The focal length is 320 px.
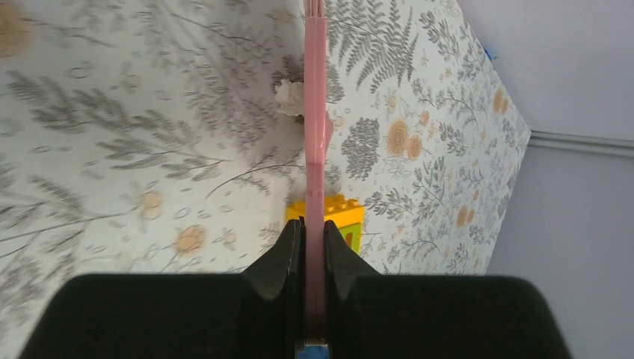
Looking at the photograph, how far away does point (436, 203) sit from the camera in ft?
1.509

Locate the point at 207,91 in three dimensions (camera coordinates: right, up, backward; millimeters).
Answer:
(-69, 57, -200)

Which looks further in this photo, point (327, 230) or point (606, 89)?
point (606, 89)

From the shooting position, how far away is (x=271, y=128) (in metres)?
0.238

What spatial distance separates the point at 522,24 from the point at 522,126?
32.9cm

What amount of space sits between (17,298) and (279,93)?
189 mm

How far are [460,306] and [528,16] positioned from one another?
0.462m

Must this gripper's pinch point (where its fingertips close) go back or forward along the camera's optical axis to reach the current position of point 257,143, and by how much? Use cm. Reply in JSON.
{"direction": "forward", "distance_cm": 8.4}

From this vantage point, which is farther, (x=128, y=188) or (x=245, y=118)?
(x=245, y=118)

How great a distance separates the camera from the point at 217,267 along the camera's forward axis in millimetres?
234

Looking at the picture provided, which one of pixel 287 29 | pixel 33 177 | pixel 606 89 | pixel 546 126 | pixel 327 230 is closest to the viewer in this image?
pixel 327 230

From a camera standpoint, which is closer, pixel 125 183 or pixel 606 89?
pixel 125 183

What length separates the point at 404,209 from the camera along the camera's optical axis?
1.312 ft

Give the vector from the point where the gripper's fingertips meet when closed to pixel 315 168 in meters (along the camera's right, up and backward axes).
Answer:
(0.001, 0.025, 0.006)

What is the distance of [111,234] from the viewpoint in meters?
0.180

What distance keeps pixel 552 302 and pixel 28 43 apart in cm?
88.8

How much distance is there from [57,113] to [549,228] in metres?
0.858

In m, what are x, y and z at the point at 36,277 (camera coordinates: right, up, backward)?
(-0.143, -0.048, -0.161)

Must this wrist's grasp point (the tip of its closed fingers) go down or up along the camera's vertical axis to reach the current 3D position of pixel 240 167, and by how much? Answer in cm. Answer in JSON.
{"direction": "up", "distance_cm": 2.9}

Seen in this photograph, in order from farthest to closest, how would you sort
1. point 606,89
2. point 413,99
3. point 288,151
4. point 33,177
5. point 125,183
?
point 606,89 → point 413,99 → point 288,151 → point 125,183 → point 33,177

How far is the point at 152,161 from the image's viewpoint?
0.613 ft

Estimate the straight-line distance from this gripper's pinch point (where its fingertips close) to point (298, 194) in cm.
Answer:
12.4

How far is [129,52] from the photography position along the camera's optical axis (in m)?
0.167

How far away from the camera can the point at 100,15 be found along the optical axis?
155 mm

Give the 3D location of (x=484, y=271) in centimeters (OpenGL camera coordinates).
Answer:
(36.8, -19.5, -70.5)

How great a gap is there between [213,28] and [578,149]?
80.4 centimetres

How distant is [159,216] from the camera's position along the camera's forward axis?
197 mm
